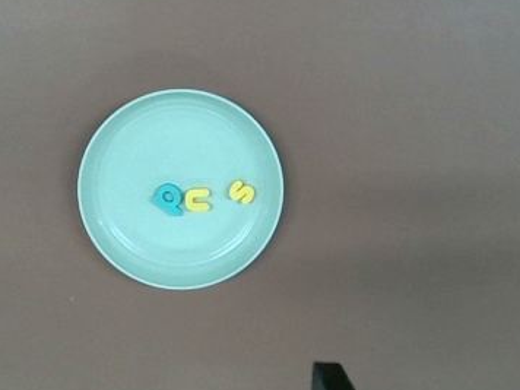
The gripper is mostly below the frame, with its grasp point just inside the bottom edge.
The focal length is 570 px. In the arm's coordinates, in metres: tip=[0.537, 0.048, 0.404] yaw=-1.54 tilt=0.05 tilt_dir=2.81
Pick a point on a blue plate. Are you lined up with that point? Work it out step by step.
Blue plate: pixel (178, 181)
Spot straight below the gripper: (179, 163)
Error right in the image ≈ -0.002 m
Error up in the image ≈ -0.018 m
Image right, in the arm's axes = (cos(yaw), sin(yaw)) = (cos(-1.54), sin(-1.54)) = (0.031, -1.000)
Image up, in the arm's axes = (-sin(yaw), cos(yaw)) = (1.000, 0.031)
Move = error right × image right + error up × image up = -0.002 × (0.031, -1.000) + (-0.018) × (1.000, 0.031) = (-0.018, 0.001) m
Target = tip + move = (0.537, 0.048) + (-0.018, 0.001) = (0.519, 0.049) m
Distance to move = √((-0.018)² + 0.001²) = 0.018 m
Lined up (within 0.02 m)? 0.018 < 0.02, so yes
